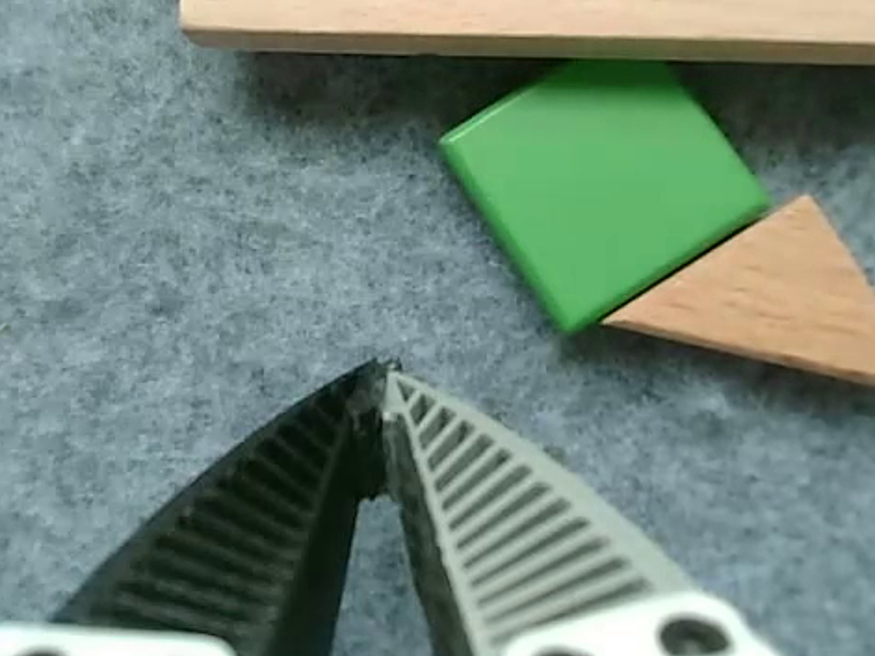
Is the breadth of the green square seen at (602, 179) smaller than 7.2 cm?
yes
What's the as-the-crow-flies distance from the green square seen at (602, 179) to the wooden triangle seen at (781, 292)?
2.9 cm
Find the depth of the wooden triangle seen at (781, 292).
11.8 cm
